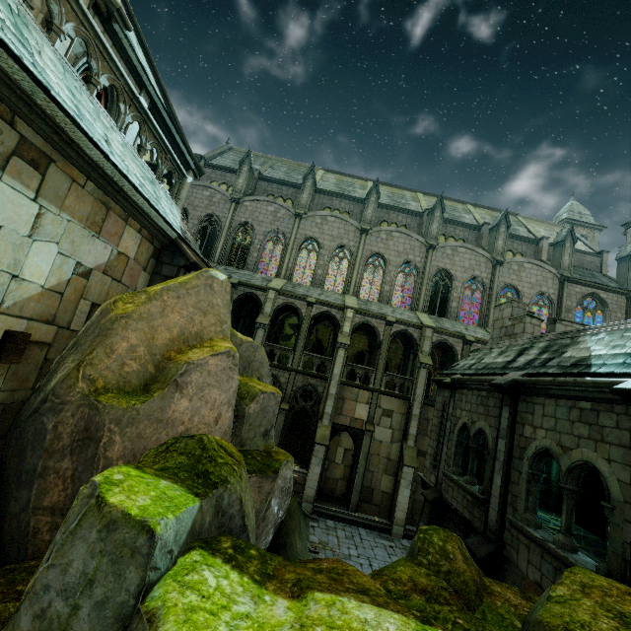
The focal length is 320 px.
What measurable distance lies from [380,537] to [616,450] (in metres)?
18.0

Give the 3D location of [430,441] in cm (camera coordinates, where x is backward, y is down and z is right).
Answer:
(-1380, 550, 503)

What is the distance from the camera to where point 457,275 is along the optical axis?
27797 millimetres

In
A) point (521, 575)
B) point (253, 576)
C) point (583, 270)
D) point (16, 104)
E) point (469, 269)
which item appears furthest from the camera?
point (583, 270)

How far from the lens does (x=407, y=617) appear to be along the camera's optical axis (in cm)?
254

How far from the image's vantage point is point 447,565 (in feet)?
16.1

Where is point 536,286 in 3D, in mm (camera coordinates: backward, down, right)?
(-27797, -2563, 19501)

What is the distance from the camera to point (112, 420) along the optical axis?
4.04 metres

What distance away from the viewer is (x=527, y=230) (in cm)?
3444

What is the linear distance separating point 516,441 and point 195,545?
8.61 metres

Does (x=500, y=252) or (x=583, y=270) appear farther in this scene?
(x=583, y=270)

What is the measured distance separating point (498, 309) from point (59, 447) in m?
14.8

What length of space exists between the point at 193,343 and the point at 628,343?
30.0 feet

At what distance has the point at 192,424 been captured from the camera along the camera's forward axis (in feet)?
16.7

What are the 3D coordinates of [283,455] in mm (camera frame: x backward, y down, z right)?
(-6988, 3090, -710)

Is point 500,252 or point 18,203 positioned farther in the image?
point 500,252

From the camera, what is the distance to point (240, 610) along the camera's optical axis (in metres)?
2.22

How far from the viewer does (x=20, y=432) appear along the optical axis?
415cm

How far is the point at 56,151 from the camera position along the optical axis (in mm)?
4984

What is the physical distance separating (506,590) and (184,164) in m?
17.5

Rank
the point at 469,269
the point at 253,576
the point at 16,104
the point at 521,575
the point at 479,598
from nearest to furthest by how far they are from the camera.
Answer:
the point at 253,576
the point at 16,104
the point at 479,598
the point at 521,575
the point at 469,269

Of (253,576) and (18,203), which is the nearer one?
(253,576)

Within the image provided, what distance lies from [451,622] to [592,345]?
741 centimetres
